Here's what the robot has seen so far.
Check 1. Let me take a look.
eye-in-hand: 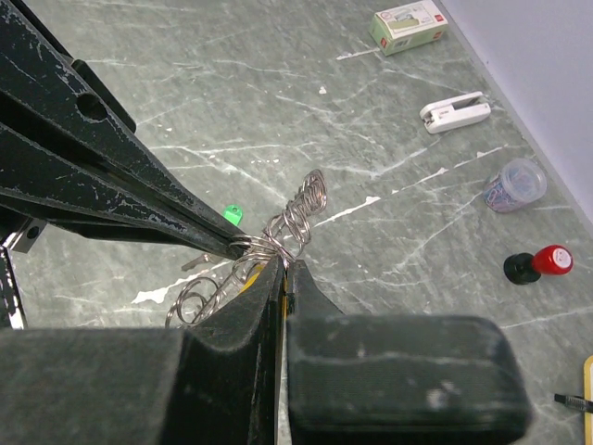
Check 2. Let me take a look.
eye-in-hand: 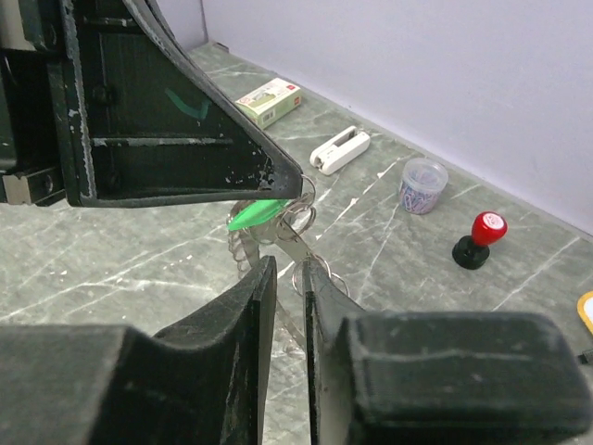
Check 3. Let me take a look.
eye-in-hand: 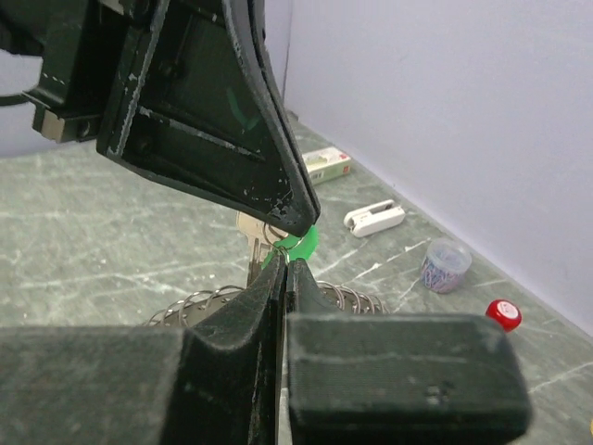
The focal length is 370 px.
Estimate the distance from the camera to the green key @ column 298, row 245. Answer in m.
0.163

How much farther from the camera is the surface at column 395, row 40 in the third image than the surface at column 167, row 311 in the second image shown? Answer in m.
0.218

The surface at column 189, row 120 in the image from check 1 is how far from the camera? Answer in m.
0.481

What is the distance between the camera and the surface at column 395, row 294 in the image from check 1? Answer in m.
0.452

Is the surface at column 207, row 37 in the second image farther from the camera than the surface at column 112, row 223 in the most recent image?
Yes.

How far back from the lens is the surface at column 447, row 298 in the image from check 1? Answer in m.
0.461

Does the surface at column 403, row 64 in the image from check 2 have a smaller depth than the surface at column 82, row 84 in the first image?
No.

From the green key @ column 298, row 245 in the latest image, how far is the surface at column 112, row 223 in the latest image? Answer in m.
0.464

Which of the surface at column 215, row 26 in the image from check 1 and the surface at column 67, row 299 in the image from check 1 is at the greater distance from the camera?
surface at column 215, row 26 in the image from check 1

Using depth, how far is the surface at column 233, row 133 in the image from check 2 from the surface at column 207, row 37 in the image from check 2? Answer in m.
0.798

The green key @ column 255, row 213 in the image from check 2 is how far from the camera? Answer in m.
0.165

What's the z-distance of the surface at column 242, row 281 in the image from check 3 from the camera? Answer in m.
0.487

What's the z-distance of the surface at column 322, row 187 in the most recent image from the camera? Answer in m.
0.677

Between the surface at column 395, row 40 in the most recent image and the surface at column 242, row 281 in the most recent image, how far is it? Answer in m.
0.477

